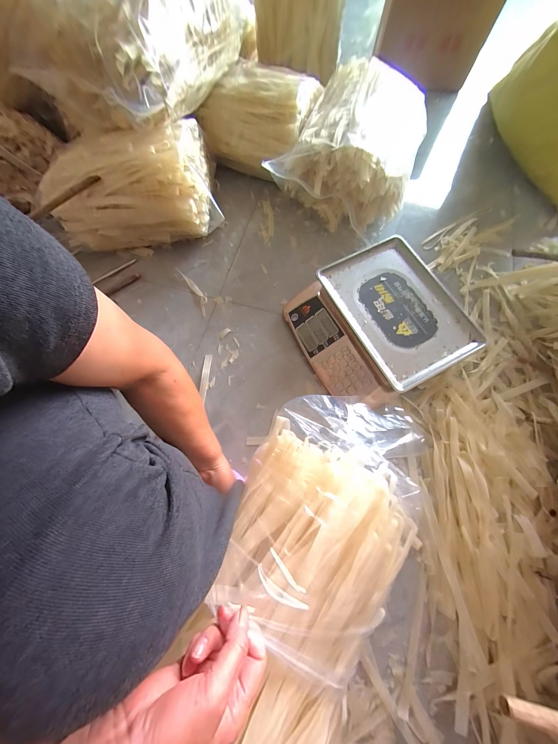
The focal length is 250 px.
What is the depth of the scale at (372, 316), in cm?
61.5
